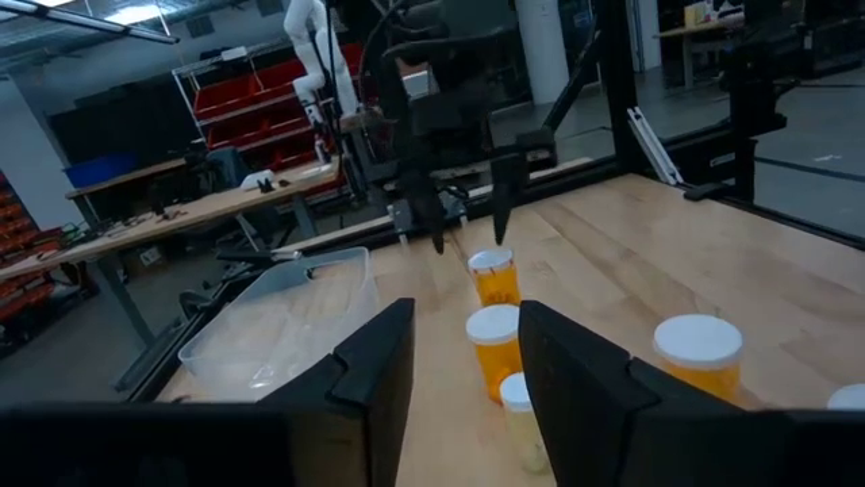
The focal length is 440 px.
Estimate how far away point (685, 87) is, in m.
4.025
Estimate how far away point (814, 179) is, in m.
2.362
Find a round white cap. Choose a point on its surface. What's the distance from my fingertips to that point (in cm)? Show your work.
Where the fingertips would meet: at (476, 324), depth ≈ 11.0 cm
Round white cap: at (511, 390), depth ≈ 27.1 cm
Forward = object depth - fingertip depth = 27.1 - 11.0 = 16.1 cm
Right of the fingertips ≈ 3.7 cm
Down from the fingertips ≈ 6.9 cm
Total distance = √(forward² + right² + down²) = √(16.1² + 3.7² + 6.9²) = 17.9 cm
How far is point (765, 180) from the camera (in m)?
2.512
